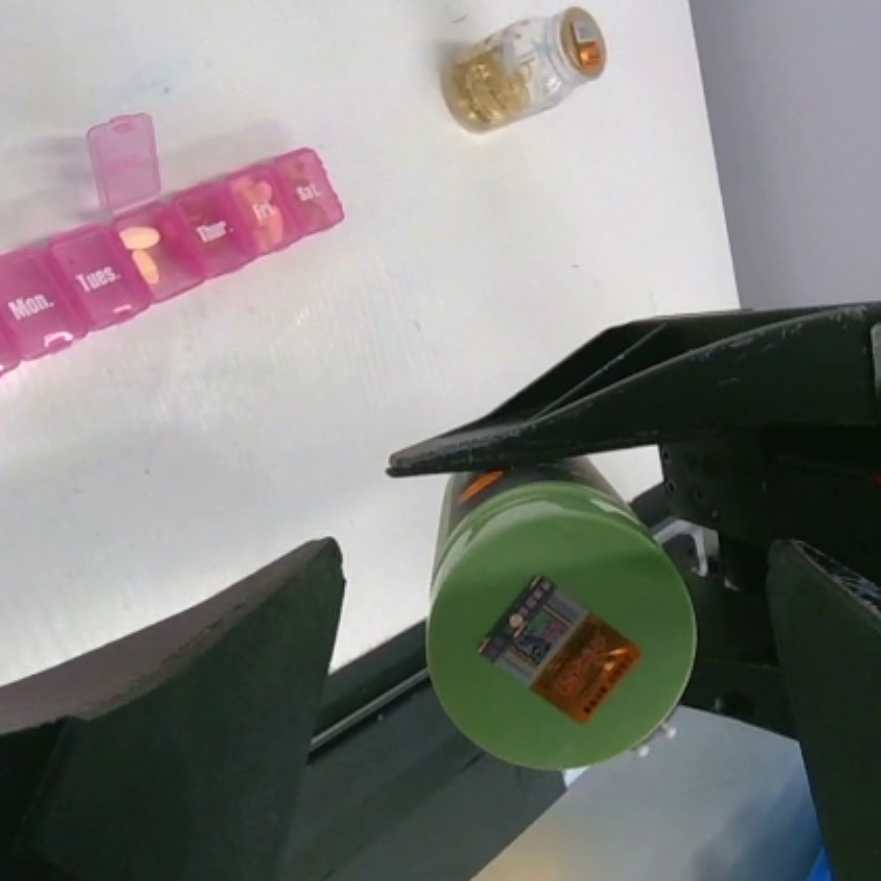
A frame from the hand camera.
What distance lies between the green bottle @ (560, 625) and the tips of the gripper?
The green bottle @ (560, 625) is 1.2 cm away.
